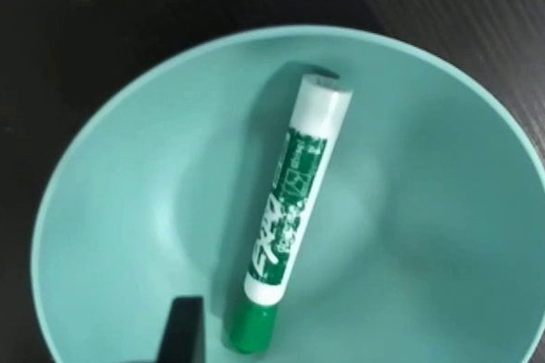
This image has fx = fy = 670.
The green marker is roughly 1.6cm across.
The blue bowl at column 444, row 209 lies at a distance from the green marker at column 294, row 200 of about 6.0cm.
